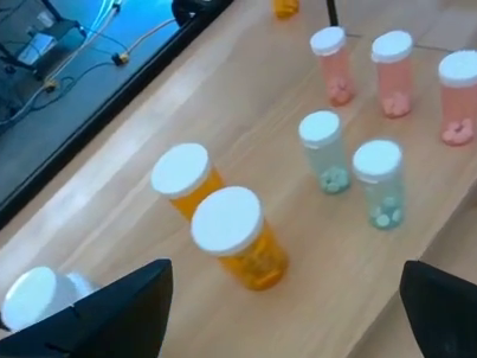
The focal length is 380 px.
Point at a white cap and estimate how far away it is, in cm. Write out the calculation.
Location: (227, 219)
Opposite edges: (193, 238), (260, 205)
Span in pixels = √((260 − 193)² + (238 − 205)²) = 75 px
Real span ≈ 4.4 cm
Depth = focal length × real span ÷ span in pixels = 380 × 4.4 ÷ 75 = 22.3 cm
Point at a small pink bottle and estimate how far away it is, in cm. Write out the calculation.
Location: (327, 40)
Opposite edges: (324, 28), (348, 102)
Span in pixels = √((348 − 324)² + (102 − 28)²) = 78 px
Real span ≈ 6.5 cm
Depth = focal length × real span ÷ span in pixels = 380 × 6.5 ÷ 78 = 31.7 cm
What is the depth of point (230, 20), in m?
0.59
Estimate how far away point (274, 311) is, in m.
0.25
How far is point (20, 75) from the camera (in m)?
2.98
